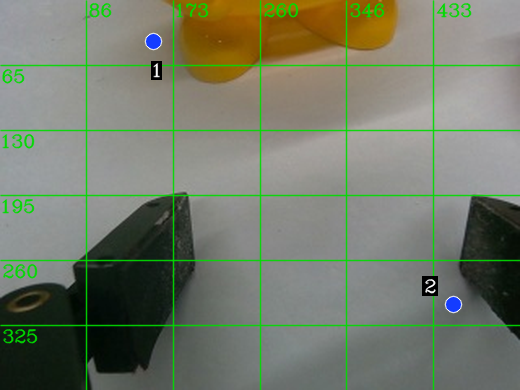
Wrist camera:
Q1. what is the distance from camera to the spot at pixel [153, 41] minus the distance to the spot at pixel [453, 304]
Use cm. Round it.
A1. 6

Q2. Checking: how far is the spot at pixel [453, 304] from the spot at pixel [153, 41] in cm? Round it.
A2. 15

